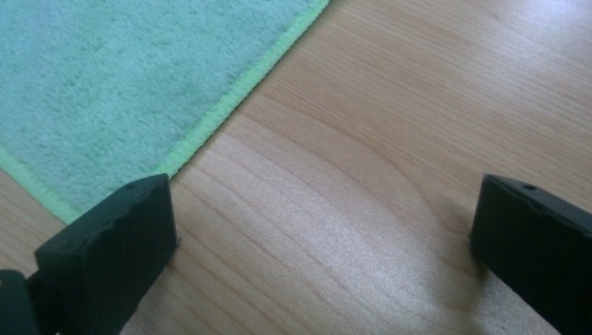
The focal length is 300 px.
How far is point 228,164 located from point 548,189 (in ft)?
0.364

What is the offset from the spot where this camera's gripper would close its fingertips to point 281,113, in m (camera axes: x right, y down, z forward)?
(-0.014, -0.027, 0.006)

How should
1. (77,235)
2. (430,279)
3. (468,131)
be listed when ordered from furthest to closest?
(468,131)
(430,279)
(77,235)

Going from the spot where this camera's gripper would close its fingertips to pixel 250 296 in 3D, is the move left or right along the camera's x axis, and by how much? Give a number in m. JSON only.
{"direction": "left", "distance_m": 0.022}

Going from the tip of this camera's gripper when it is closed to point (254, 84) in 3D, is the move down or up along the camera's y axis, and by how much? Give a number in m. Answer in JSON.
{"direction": "up", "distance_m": 0.040}

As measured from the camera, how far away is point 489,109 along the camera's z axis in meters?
0.118

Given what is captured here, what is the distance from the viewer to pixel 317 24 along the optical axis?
14.0cm

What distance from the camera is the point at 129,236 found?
64 millimetres

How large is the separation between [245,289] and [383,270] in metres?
0.042

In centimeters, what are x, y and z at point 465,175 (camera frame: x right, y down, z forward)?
(6.0, 0.3, 10.6)

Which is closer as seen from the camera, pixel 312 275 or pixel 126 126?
pixel 312 275

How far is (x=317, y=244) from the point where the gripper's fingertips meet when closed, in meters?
0.025

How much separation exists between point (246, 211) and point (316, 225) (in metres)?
0.023

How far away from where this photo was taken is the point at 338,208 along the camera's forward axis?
0.331 ft

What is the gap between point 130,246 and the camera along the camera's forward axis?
0.065 m

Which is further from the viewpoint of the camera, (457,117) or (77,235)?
(457,117)

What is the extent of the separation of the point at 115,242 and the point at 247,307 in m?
0.044

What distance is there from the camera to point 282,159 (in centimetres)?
10.9

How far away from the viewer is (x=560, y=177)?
0.344 ft

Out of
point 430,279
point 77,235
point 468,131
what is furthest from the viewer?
point 468,131

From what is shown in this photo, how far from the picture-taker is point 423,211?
101mm

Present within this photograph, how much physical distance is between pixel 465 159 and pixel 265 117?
75mm

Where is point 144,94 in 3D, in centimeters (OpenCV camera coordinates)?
(-6.1, -3.0, 12.2)

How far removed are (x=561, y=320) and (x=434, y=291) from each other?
32 millimetres

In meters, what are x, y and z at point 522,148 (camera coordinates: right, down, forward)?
(0.083, -0.007, 0.110)

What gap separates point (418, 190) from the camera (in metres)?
0.104

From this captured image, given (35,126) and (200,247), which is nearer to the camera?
(200,247)
